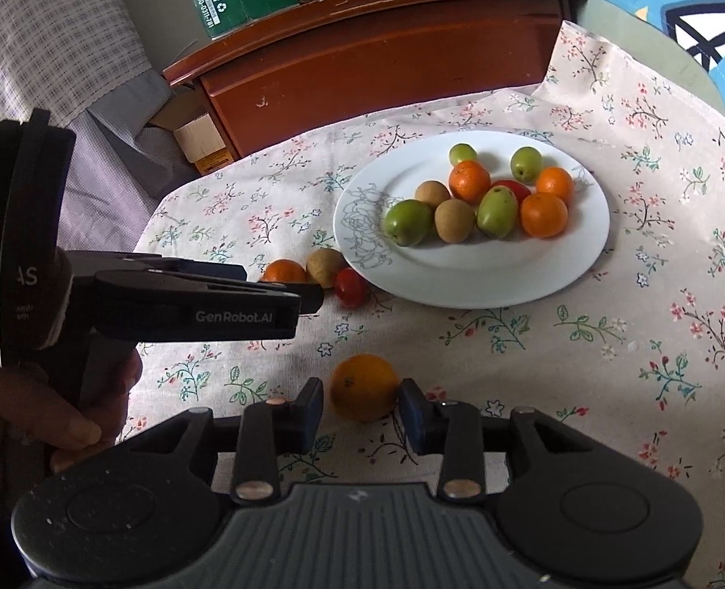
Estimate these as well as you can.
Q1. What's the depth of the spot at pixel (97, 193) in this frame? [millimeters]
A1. 472

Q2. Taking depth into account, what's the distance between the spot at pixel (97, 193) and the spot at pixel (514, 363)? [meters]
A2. 0.658

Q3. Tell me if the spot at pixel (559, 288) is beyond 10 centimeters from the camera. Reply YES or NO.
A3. YES

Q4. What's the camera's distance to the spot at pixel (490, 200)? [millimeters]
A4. 211

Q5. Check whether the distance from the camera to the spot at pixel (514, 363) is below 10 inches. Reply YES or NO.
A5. YES

